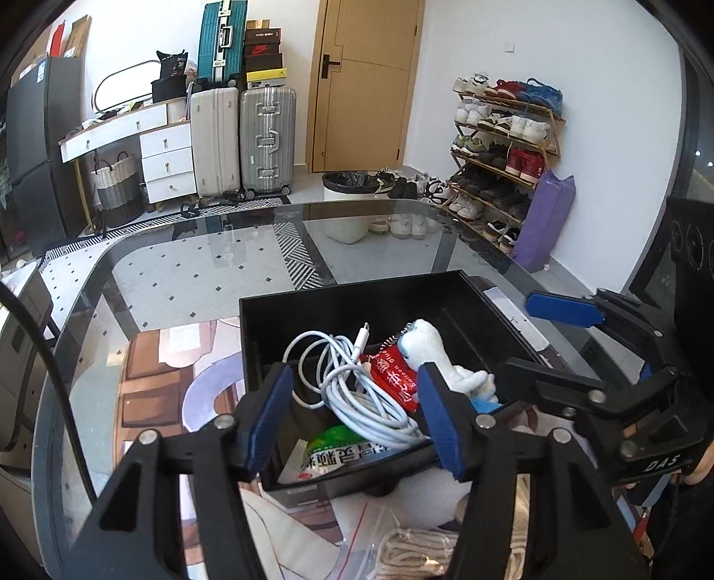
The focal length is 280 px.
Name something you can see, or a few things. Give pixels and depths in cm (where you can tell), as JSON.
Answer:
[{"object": "plastic bag", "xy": [357, 526], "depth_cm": 10.5}, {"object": "red packet", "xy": [393, 374], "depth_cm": 18.7}, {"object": "coiled white cable", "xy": [352, 383]}, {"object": "white tooth-shaped plush toy", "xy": [435, 352], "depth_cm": 17.9}, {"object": "green packet", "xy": [338, 451]}, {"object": "bin", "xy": [348, 184]}]

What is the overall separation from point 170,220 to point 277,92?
3.259 feet

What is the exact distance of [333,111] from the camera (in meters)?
1.855

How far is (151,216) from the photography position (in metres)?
1.388

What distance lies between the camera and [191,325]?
0.232 meters

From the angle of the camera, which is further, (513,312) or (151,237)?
(151,237)

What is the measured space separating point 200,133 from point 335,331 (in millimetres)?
1667

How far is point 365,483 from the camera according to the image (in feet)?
0.373

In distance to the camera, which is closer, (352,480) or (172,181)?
(352,480)

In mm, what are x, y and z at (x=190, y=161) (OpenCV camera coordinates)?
(-1002, -825, 1299)

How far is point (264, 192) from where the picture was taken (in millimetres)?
1630

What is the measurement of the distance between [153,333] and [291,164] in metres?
1.662

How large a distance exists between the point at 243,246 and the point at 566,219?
1571 millimetres

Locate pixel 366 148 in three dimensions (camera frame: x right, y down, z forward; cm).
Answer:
(9.5, -131.8, 219.1)

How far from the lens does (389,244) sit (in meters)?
0.415

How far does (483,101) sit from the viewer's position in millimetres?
1187

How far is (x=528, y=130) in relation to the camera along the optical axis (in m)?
0.961

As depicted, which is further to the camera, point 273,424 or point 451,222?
point 451,222
